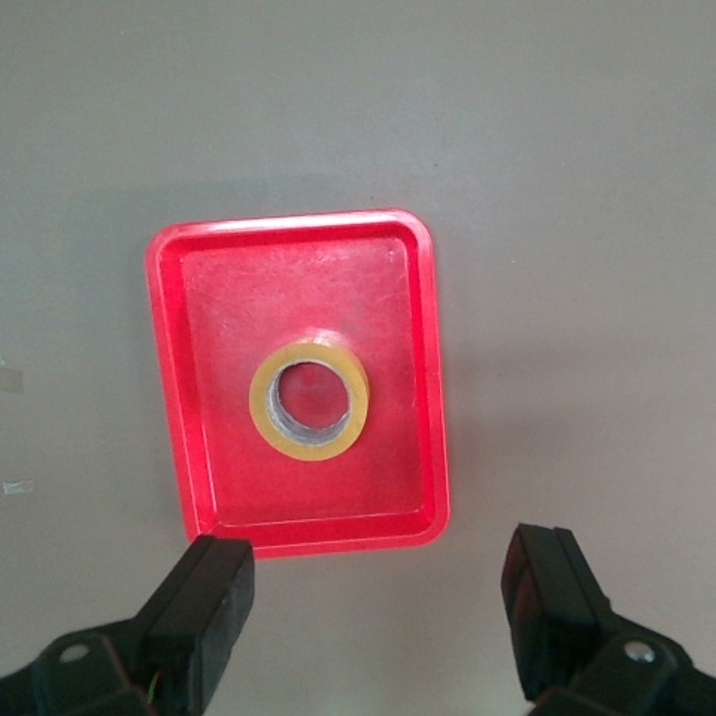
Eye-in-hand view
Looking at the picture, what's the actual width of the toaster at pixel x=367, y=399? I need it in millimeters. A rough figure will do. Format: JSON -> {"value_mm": null}
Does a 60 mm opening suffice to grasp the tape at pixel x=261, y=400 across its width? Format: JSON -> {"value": false}
